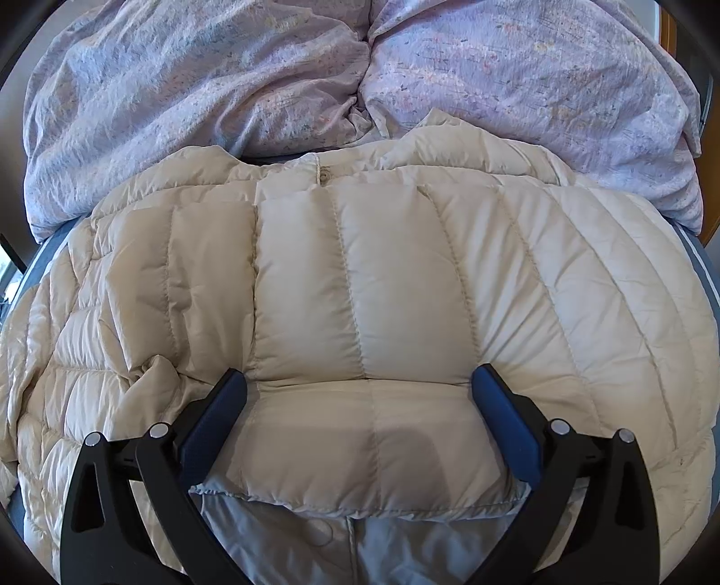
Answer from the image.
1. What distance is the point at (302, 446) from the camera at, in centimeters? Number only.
8.1
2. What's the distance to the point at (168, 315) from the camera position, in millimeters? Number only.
95
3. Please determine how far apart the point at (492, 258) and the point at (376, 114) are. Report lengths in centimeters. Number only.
17.6
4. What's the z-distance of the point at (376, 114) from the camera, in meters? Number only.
0.213
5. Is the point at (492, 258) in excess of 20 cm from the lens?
No
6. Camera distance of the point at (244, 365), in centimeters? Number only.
10.1
